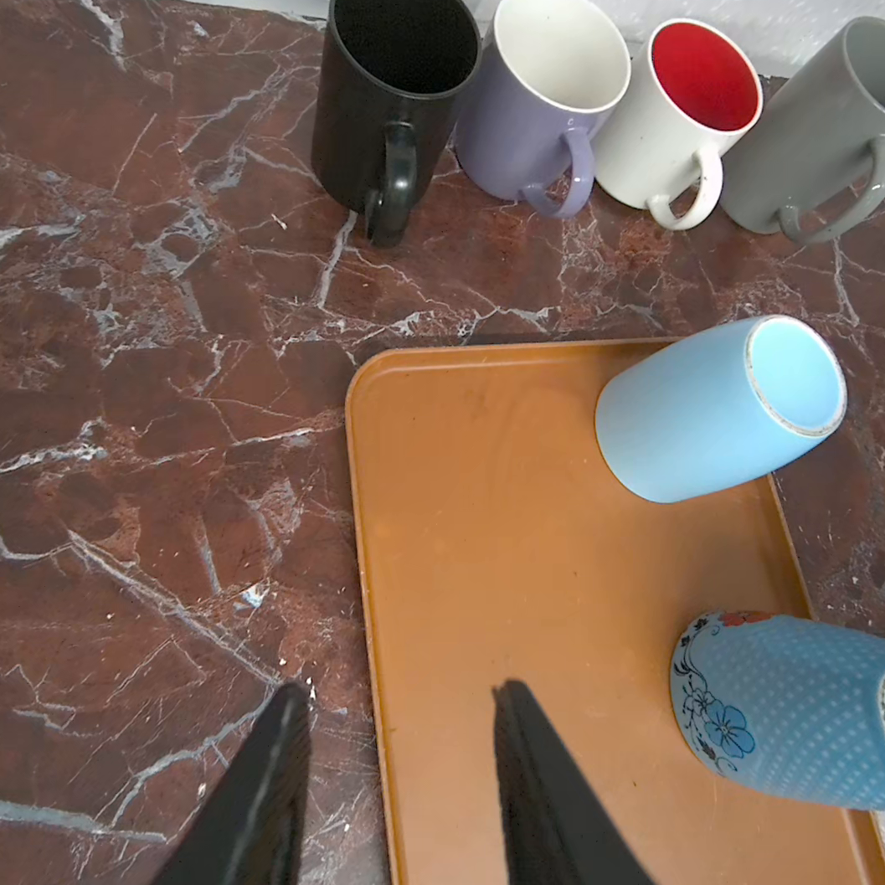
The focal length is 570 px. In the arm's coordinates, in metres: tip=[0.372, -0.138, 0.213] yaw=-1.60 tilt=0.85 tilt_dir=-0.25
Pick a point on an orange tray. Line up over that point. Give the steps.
Orange tray: at (470, 545)
Where the gripper would land: (297, 657)
Error right in the image ≈ 0.092 m
Error up in the image ≈ 0.052 m
Image right, in the arm's axes = (cos(yaw), sin(yaw)) = (cos(-1.60), sin(-1.60)) = (-0.029, -1.000)
Image up, in the arm's axes = (-sin(yaw), cos(yaw)) = (1.000, -0.029)
Move = error right · image right + error up · image up = 0.092 · (-0.029, -1.000) + 0.052 · (1.000, -0.029) = (0.049, -0.094) m
New position = tip + move = (0.372, -0.138) + (0.049, -0.094) = (0.421, -0.232) m
Length of the move = √(0.049² + (-0.094)²) = 0.106 m
Lined up before the move (within 0.02 m)? 0.106 ≥ 0.02, so no
